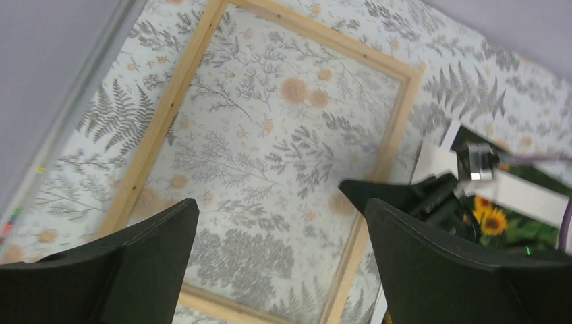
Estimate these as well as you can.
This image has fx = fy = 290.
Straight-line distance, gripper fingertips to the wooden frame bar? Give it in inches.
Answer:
roughly 12.0 inches
